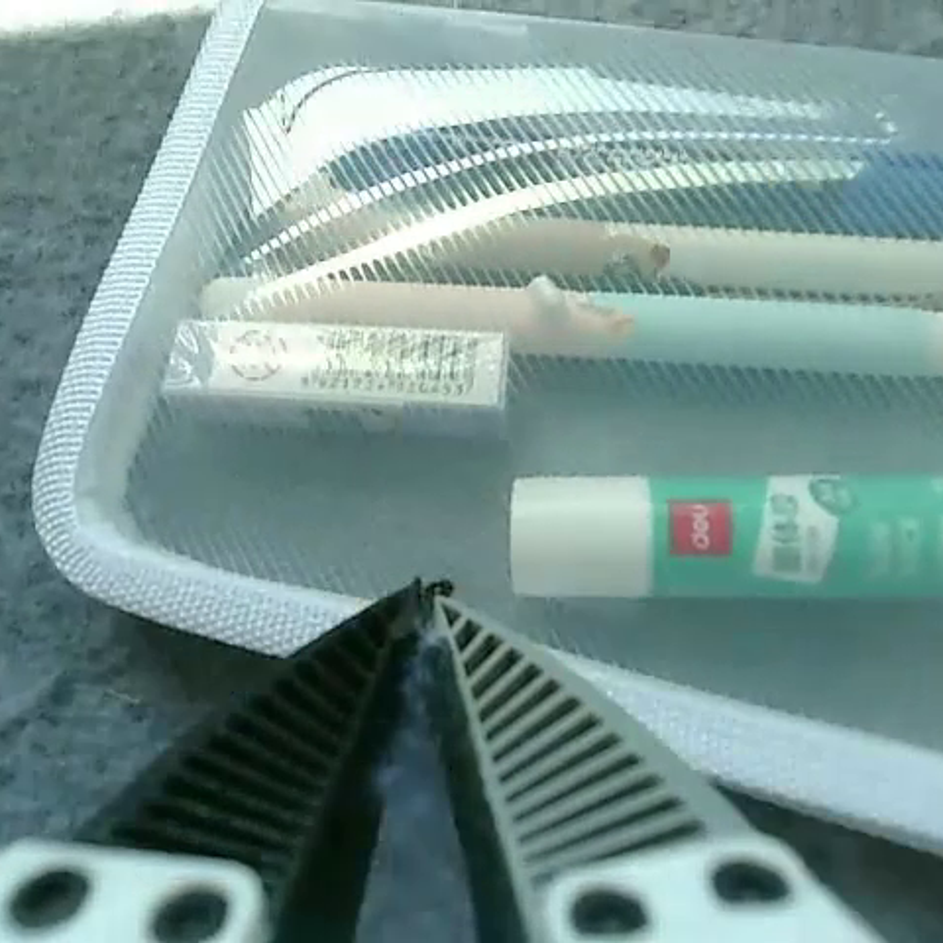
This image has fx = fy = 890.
Estimate the physical length of the small eraser from the picture. Measure in centimetres.
The longest side of the small eraser is approximately 6.3 cm.
How wide is the small eraser from the gripper's point of view (centimetres)?
Edge to edge, the small eraser spans 1.9 cm.
So how far away from us is the glue stick in this picture (centimetres)?
The camera sees the glue stick at a depth of 13.9 cm.
dist the glue stick at (794, 535) to the small eraser at (338, 368) (centimetres)?
The glue stick and the small eraser sit about 8.1 cm from each other.
